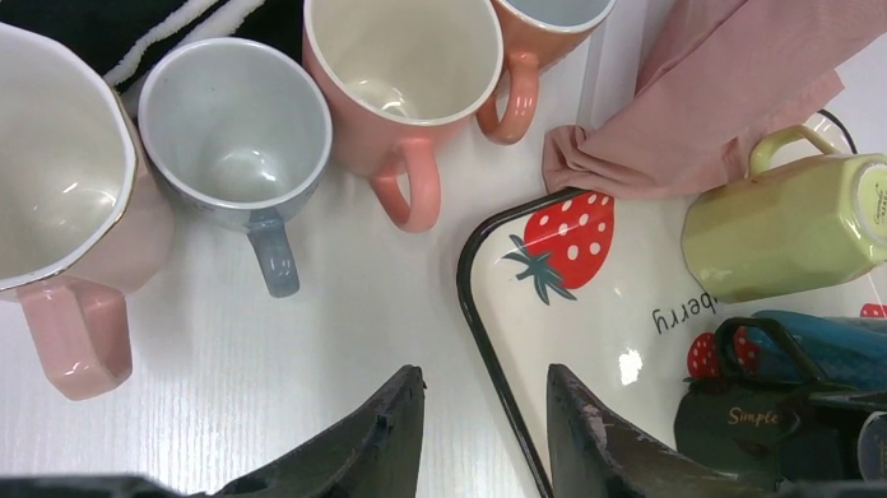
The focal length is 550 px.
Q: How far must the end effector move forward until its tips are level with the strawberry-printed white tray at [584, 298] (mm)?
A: 145
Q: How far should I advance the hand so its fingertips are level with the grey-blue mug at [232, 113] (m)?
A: 0.151
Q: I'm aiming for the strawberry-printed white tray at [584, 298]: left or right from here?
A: right
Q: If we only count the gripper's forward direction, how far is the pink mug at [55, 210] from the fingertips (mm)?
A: 120
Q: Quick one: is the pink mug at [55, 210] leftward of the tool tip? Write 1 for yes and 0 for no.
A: 1
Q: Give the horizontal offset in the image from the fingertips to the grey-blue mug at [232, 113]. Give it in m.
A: 0.117 to the left
